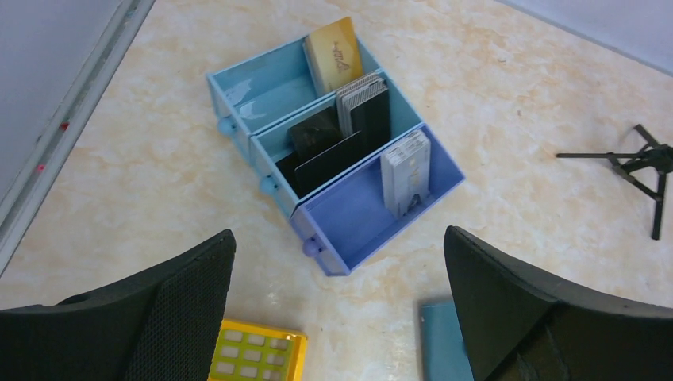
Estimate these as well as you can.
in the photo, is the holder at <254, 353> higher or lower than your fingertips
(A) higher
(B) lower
(B) lower
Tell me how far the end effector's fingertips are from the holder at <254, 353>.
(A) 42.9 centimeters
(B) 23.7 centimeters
(B) 23.7 centimeters
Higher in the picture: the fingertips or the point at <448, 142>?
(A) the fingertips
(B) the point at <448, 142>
(B) the point at <448, 142>
